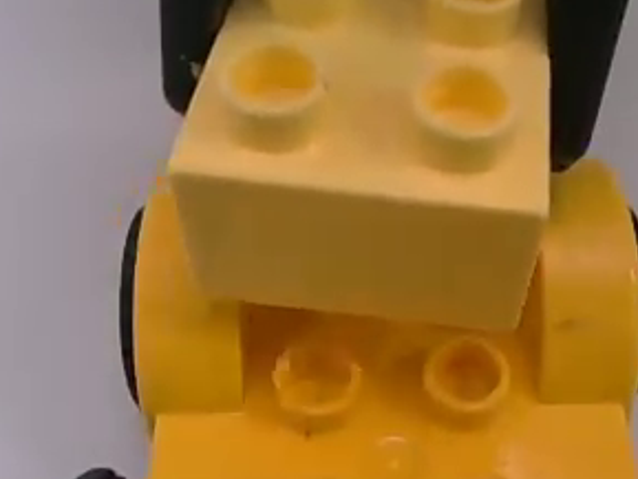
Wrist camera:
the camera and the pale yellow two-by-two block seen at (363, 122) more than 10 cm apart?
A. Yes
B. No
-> B.
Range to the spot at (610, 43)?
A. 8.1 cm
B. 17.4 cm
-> A.
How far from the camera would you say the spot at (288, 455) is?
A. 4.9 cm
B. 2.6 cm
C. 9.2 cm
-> C.
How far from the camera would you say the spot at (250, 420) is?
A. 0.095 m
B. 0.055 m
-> A.
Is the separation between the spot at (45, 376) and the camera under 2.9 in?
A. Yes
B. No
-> B.
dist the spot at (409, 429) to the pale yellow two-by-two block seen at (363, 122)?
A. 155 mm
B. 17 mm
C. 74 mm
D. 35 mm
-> D.
